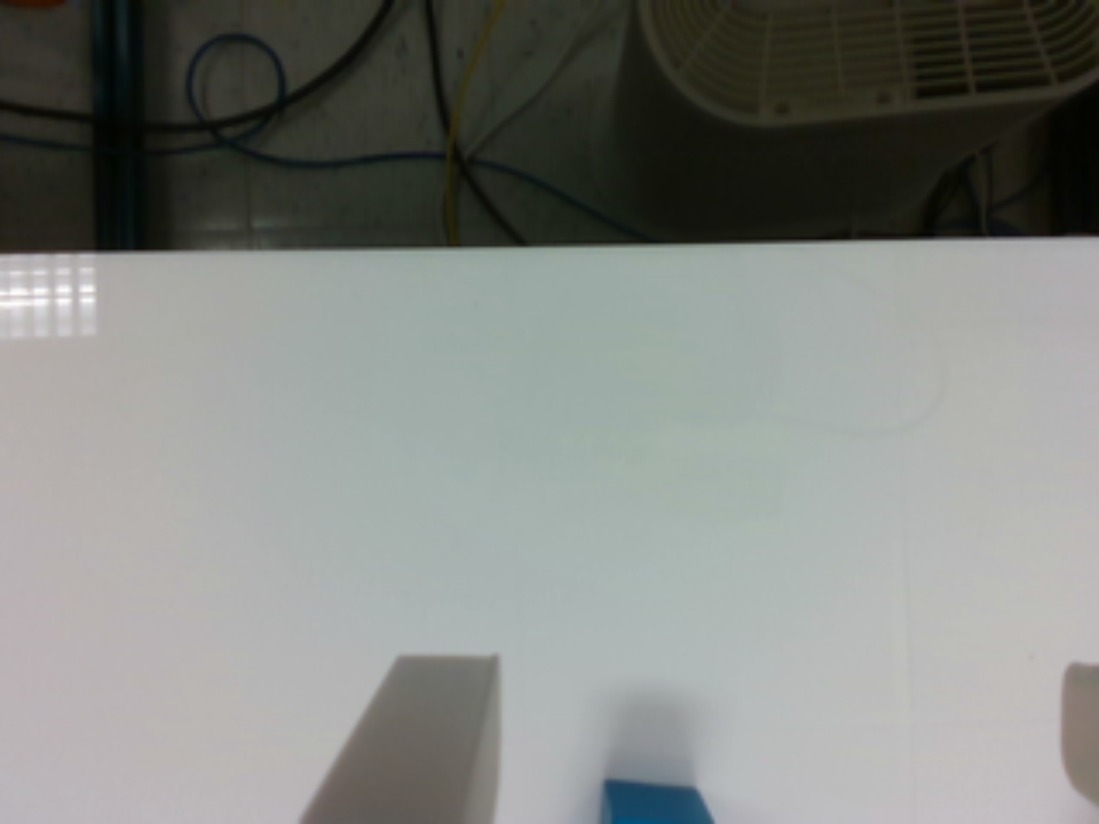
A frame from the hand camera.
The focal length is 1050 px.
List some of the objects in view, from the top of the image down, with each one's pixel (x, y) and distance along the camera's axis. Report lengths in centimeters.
- black cable: [369, 36]; 127.2 cm
- black cable: [953, 180]; 135.2 cm
- black cable: [492, 211]; 127.4 cm

